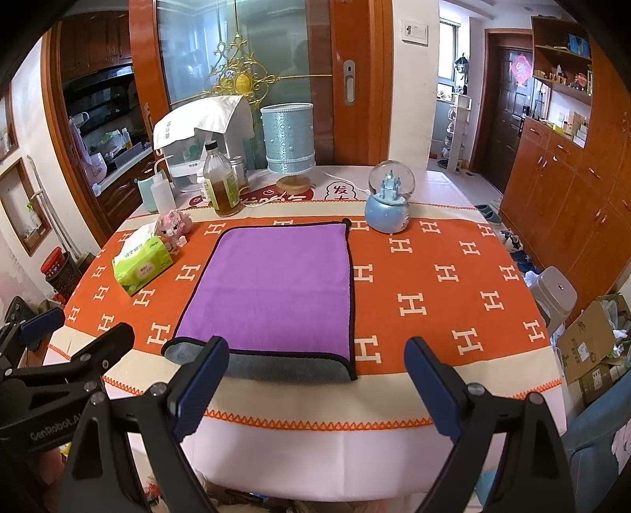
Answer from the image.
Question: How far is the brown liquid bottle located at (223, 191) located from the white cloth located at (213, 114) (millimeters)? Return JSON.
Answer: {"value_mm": 258}

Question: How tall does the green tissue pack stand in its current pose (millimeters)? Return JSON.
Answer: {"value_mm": 75}

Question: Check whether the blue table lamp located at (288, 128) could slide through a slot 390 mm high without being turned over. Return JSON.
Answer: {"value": true}

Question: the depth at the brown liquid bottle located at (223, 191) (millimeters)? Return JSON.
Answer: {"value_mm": 532}

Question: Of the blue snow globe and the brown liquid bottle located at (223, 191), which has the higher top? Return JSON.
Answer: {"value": "brown liquid bottle"}

